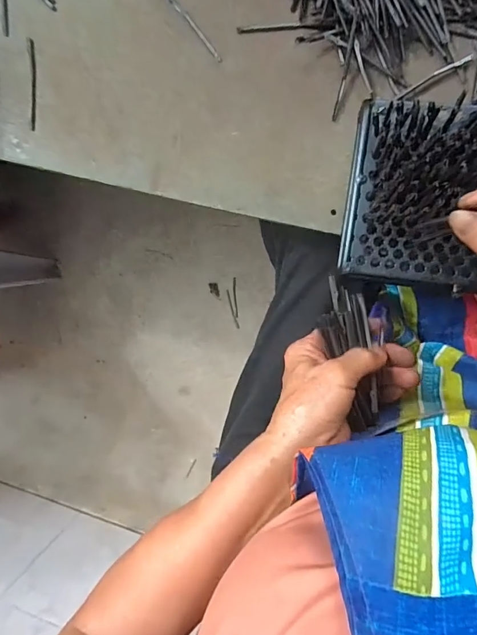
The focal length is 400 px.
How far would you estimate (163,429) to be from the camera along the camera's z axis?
109.9 cm

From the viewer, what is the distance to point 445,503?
0.201 meters

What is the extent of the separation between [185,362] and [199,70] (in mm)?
742

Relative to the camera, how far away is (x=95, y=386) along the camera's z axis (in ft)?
3.681

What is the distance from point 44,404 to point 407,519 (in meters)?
1.184

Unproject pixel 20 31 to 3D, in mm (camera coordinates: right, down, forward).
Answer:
(-243, -319, 441)

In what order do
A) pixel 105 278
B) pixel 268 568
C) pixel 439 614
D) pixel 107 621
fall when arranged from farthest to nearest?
pixel 105 278 → pixel 107 621 → pixel 268 568 → pixel 439 614

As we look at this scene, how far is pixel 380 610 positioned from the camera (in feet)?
0.555

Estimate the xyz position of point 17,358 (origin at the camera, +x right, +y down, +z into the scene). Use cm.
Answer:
(-63.2, 11.7, 113.1)

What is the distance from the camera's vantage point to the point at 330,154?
1.348 feet

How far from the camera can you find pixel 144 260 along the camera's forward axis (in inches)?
40.06

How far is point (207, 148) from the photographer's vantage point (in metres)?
0.430

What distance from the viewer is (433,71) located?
0.387 metres

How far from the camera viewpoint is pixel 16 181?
38.72 inches

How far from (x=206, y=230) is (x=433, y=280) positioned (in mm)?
709

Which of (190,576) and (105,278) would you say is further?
(105,278)

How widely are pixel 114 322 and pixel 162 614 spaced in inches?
33.81

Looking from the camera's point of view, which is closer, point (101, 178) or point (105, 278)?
point (101, 178)

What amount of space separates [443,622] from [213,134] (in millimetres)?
431

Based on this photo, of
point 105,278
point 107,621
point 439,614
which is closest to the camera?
point 439,614

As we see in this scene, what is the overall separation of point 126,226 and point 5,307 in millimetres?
409

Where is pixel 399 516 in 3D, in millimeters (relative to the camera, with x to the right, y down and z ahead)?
(80, 99, 197)

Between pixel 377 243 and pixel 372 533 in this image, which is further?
pixel 377 243
